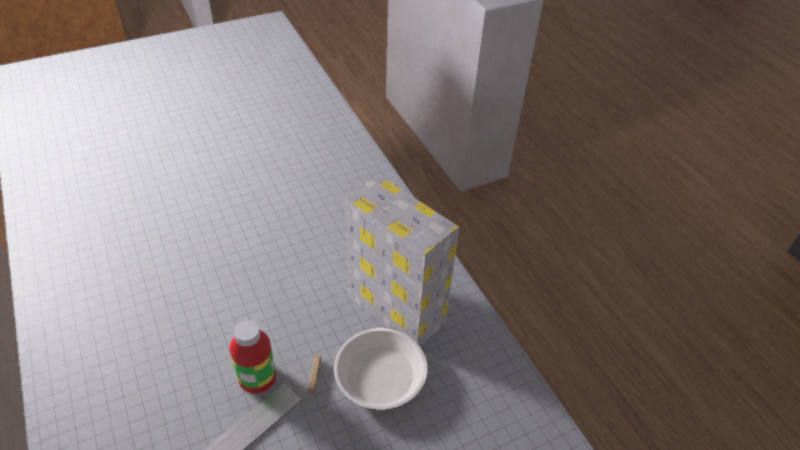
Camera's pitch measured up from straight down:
44 deg
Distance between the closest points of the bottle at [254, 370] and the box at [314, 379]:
47 mm
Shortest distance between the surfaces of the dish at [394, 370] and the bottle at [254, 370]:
78 mm
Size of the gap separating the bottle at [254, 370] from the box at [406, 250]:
153 mm
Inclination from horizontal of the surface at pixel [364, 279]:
90 deg
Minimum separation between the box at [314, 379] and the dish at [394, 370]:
26 mm
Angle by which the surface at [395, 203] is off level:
0 deg
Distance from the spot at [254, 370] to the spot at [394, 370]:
186 mm
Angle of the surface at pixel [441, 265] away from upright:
0 deg
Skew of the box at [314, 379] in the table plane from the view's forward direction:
3 deg
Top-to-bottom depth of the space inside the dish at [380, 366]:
20 mm
